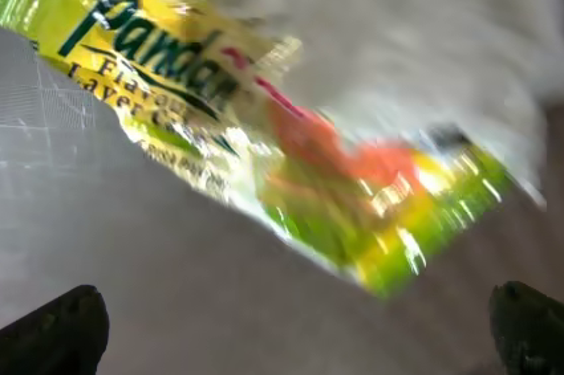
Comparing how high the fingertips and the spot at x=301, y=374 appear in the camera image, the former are higher.
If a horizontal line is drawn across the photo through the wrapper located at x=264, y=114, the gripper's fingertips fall below it.
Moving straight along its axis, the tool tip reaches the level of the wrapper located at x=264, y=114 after 3 cm.
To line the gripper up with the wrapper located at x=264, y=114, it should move 1 cm to the left and 3 cm up.
